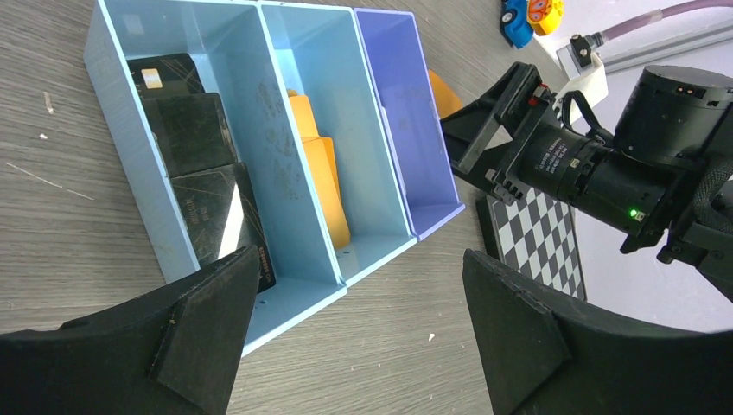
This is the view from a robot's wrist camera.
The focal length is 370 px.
Range to point x=583, y=280?
A: 15 in
B: 29 in
=> B
Estimate how far from the lens point x=3, y=311 is.
A: 23 in
B: 7 in
C: 12 in
=> B
For this image, is the camera closer to point x=585, y=294 or not, when compared with point x=603, y=163?
A: Yes
B: No
=> B
Compare point x=463, y=67 with point x=573, y=269: which one is closer to the camera?
A: point x=573, y=269
B: point x=463, y=67
=> B
Distance of point x=568, y=234 from the lens?
A: 13 in
B: 27 in
C: 57 in
D: 6 in
=> B
Point x=568, y=234 is how far from point x=583, y=280?
A: 5 in
B: 3 in
=> A
